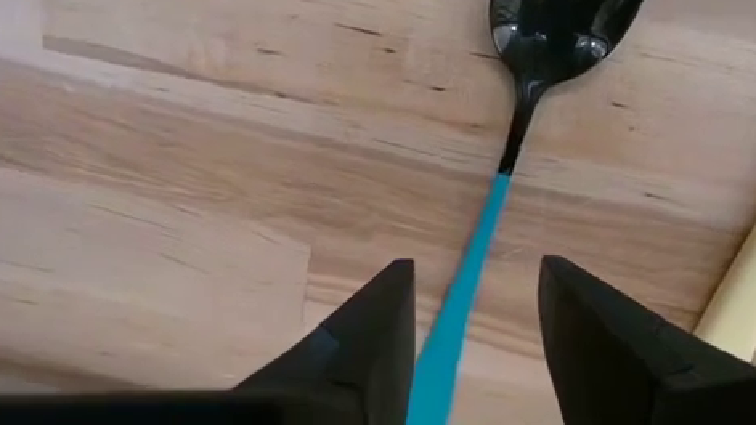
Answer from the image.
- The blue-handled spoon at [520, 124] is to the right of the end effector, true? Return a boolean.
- true
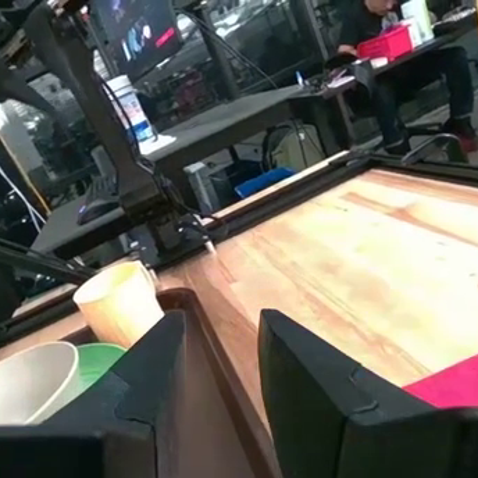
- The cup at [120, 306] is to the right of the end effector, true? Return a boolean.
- false
